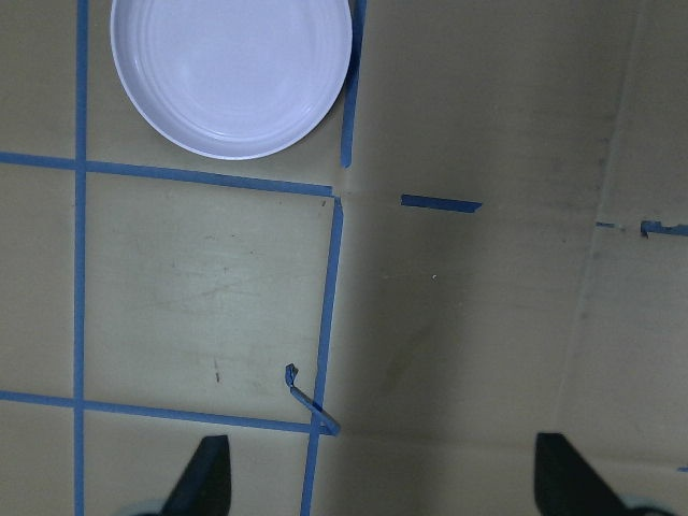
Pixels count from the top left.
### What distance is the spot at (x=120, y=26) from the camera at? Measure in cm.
Around 41.2 cm.

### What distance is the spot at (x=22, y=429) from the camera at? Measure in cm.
Around 50.9 cm.

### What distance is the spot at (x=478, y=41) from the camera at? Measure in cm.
Around 42.9 cm.

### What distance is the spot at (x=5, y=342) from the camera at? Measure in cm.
Around 49.0 cm.

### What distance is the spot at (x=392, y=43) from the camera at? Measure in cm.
Around 43.0 cm.

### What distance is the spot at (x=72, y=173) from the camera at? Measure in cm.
Around 45.6 cm.

